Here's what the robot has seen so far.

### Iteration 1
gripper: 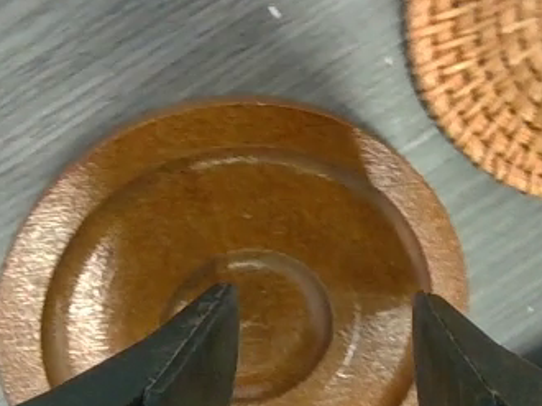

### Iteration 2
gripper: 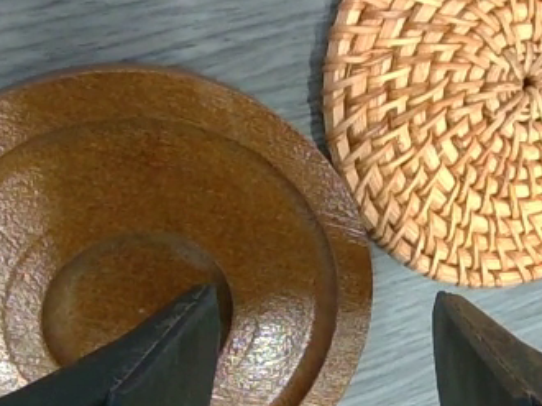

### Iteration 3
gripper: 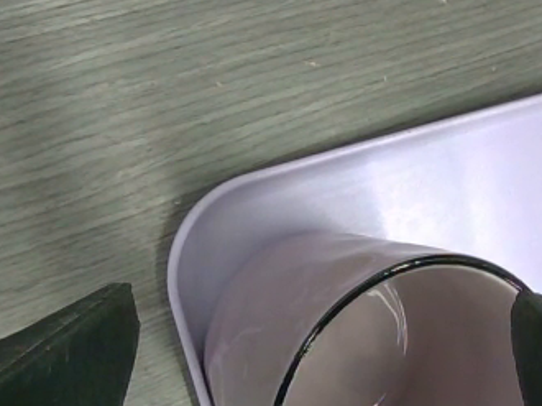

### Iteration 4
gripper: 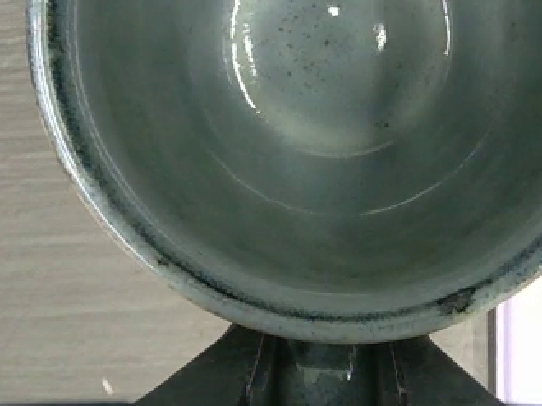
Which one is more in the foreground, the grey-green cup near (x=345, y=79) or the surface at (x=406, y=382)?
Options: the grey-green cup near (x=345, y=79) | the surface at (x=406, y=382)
the surface at (x=406, y=382)
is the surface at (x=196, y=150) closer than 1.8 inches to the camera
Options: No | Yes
No
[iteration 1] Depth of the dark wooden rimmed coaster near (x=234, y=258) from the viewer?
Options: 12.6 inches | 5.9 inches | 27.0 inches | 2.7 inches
5.9 inches
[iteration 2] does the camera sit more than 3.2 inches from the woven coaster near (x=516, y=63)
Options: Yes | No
Yes
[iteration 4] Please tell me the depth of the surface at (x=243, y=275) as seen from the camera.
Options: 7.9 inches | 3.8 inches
3.8 inches
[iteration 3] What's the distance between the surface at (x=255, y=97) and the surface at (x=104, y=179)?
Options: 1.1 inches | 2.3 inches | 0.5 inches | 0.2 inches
2.3 inches
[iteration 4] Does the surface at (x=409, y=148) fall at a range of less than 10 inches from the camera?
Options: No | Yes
Yes
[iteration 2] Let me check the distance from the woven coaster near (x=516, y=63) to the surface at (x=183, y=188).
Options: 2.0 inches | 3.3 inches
3.3 inches
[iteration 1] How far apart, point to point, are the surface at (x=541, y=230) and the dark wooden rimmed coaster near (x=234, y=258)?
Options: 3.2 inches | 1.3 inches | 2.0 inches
3.2 inches
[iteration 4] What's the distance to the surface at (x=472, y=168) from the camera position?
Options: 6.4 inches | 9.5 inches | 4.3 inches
4.3 inches
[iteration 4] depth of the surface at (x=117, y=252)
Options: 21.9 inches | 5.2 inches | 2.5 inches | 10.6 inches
10.6 inches
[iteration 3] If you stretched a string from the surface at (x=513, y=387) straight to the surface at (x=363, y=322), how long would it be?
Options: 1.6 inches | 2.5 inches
2.5 inches
